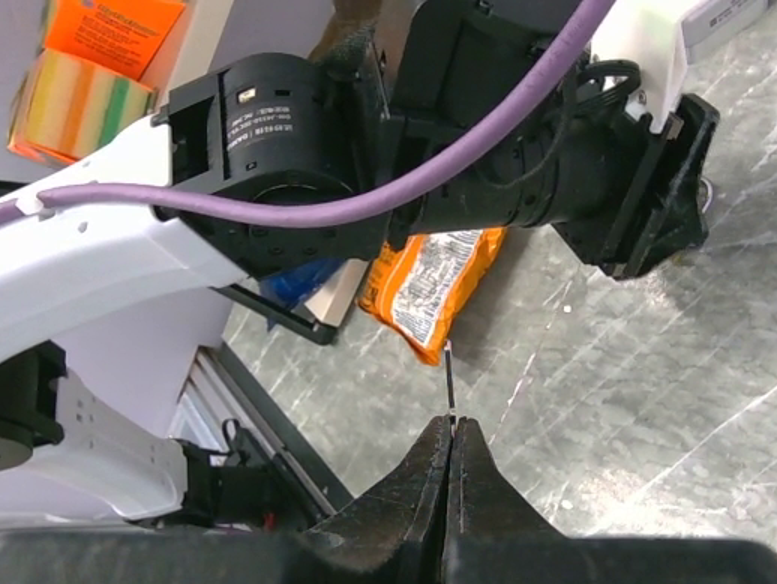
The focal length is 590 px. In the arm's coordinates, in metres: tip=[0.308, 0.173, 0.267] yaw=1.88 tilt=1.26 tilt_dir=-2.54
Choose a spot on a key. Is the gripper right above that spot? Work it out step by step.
Key: pixel (450, 382)
Where the gripper would land: (768, 481)
Offset right in the image: about -0.244 m
Offset up in the image: about 0.094 m
Image right, in the arm's axes = (cos(yaw), sin(yaw)) = (cos(1.88), sin(1.88)) = (-0.304, 0.953)
Image up, in the arm's axes = (-sin(yaw), cos(yaw)) = (-0.953, -0.304)
Move = offset right * image right + offset up * image up = -0.244 * (-0.304, 0.953) + 0.094 * (-0.953, -0.304) = (-0.015, -0.261) m
New position = tip + move = (0.308, 0.173) + (-0.015, -0.261) = (0.293, -0.088) m
Distance to move = sqrt((-0.015)^2 + (-0.261)^2) = 0.261 m
Lined up (within 0.02 m)? 0.261 >= 0.02, so no
